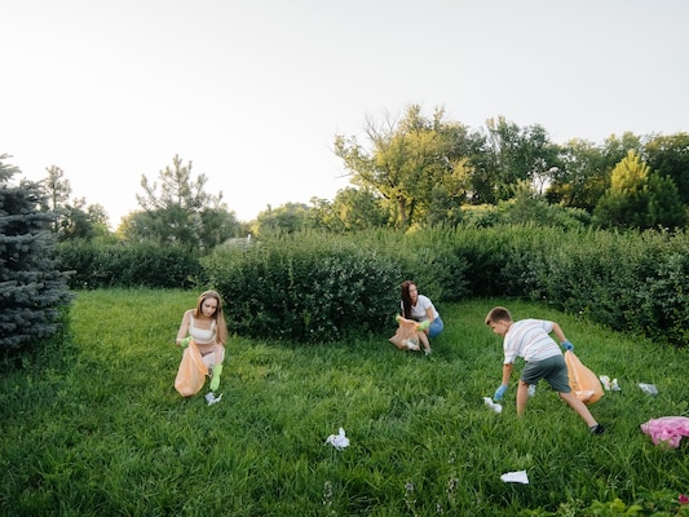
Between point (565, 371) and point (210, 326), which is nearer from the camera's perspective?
point (565, 371)

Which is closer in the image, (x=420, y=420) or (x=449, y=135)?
(x=420, y=420)

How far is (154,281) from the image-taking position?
1646cm

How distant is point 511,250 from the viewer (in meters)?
13.6

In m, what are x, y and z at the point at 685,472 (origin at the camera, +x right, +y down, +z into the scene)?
(2.45, 1.53, 3.25)

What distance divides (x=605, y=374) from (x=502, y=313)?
7.26ft

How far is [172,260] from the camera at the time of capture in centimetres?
1668

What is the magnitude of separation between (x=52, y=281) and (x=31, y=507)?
4.17 metres

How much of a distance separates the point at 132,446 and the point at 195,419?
0.62 m

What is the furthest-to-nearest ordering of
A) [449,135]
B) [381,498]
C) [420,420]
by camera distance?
[449,135]
[420,420]
[381,498]

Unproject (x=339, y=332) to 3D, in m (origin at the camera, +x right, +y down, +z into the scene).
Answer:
(-0.09, 1.28, 7.62)

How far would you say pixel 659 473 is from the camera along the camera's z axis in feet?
10.7

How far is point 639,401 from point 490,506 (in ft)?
9.61

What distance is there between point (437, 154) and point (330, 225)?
15.5 metres

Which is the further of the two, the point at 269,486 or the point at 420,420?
the point at 420,420

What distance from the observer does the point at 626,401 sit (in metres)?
4.79

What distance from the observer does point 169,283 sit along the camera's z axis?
1663 centimetres

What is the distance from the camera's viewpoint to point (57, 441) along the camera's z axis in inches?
148

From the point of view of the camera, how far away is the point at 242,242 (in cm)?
918

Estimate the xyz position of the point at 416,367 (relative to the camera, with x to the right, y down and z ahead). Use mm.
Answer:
(962, 1455, 5925)

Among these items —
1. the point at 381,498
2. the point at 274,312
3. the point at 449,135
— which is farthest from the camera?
the point at 449,135

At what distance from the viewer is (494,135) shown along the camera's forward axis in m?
49.0

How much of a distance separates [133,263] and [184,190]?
3693 mm
